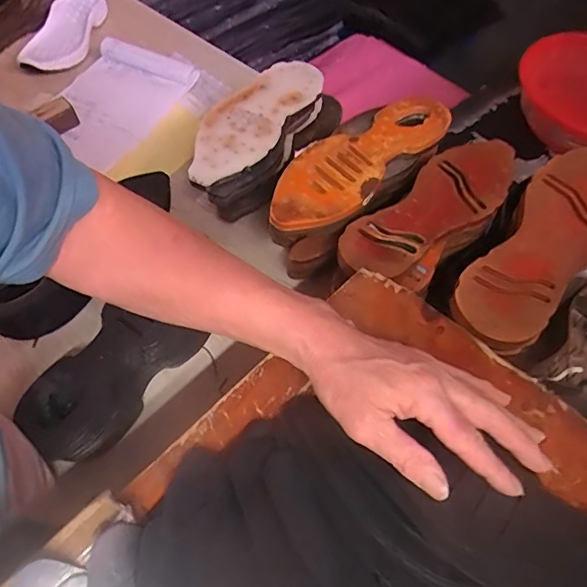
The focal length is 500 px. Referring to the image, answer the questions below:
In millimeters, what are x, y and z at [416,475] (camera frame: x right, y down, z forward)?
(76, 112, 308)

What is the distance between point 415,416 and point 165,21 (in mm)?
995

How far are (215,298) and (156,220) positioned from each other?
76 millimetres

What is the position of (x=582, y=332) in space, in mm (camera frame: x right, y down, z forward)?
(348, 47, 604)

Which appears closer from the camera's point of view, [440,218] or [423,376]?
[423,376]

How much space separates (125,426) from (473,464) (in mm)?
403

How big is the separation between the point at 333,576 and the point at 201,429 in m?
0.140

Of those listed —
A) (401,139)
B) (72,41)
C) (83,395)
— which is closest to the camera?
(83,395)

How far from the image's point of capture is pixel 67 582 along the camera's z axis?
0.299 metres

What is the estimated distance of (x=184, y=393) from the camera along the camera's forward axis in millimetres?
597

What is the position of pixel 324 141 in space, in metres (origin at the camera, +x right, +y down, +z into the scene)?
(0.039, -0.190, 0.625)

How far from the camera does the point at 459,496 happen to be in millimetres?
312

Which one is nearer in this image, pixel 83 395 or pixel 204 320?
pixel 204 320

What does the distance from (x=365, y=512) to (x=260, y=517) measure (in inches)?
2.55

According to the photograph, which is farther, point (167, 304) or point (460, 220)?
point (460, 220)

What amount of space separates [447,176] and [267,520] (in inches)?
18.11

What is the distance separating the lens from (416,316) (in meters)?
0.422

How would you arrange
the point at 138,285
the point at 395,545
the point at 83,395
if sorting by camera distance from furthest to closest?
the point at 83,395, the point at 138,285, the point at 395,545

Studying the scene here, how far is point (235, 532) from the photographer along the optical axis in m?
0.307

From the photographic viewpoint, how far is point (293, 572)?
0.967ft

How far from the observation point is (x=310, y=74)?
29.81 inches

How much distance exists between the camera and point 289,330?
1.137ft

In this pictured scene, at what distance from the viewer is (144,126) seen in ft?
2.714
